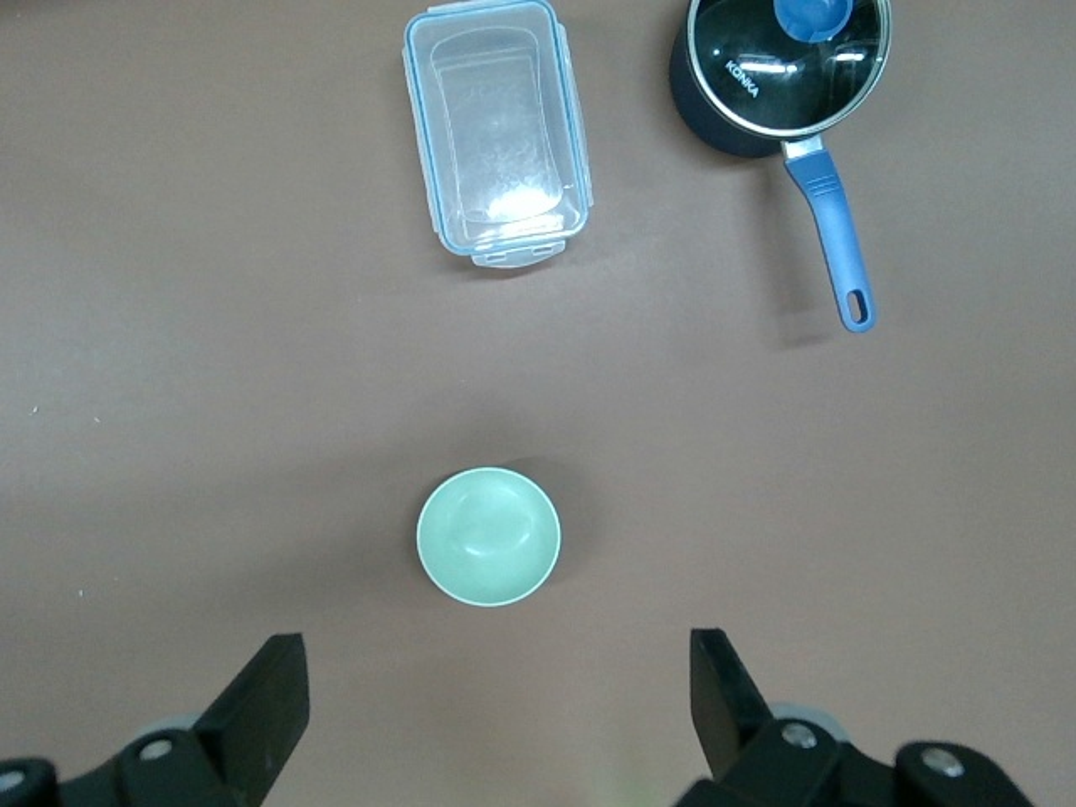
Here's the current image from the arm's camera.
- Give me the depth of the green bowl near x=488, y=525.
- 0.650 meters
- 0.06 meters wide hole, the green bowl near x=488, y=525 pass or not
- no
